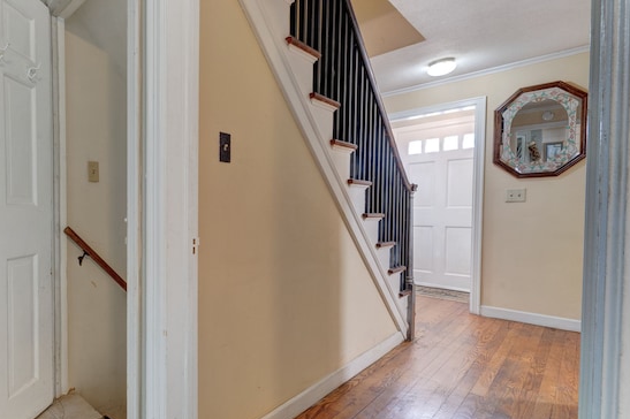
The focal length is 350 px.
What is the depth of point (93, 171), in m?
1.749
